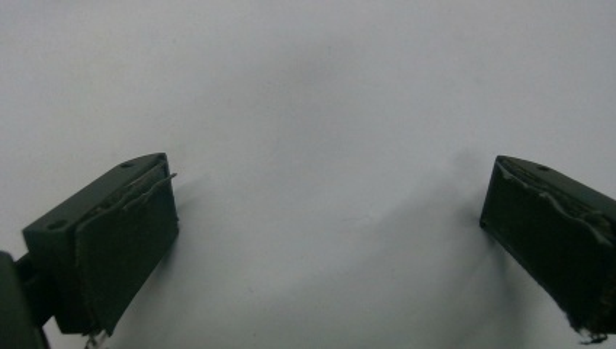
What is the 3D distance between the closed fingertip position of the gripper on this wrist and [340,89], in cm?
3.7

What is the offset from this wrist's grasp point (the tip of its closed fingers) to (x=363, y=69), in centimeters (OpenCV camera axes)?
(1.1, -4.6, 0.5)

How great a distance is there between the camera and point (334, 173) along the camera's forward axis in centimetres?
9.9

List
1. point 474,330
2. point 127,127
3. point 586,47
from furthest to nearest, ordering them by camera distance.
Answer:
point 586,47, point 127,127, point 474,330

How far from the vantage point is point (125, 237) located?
0.065 m

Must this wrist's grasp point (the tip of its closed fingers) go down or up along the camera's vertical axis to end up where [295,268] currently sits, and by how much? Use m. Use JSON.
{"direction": "down", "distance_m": 0.019}

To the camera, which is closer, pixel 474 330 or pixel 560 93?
pixel 474 330

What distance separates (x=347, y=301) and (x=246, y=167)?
50 millimetres

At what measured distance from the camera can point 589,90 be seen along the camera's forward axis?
116mm

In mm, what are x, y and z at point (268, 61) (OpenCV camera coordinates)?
(-14, -42, 117)

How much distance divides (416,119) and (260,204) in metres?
0.061

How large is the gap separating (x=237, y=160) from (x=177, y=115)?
0.027 metres

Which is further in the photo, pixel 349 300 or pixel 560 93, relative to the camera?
pixel 560 93

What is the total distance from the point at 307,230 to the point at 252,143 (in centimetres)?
3.5

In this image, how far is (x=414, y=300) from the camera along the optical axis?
8.5cm

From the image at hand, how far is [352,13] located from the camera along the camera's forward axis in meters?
0.129

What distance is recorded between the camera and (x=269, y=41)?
0.398 feet

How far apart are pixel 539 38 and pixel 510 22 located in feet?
0.043

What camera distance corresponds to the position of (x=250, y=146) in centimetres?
10.4

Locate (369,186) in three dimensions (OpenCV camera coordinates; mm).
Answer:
(20, 4, 98)

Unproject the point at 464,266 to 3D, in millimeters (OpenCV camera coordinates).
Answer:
(45, 27, 89)

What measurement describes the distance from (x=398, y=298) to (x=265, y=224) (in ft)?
0.140

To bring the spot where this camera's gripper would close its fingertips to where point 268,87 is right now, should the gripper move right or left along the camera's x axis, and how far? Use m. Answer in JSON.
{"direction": "left", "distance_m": 0.024}

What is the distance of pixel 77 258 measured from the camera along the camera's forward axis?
0.054m

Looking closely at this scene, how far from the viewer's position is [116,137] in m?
0.103

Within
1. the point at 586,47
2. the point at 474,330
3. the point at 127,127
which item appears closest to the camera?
the point at 474,330
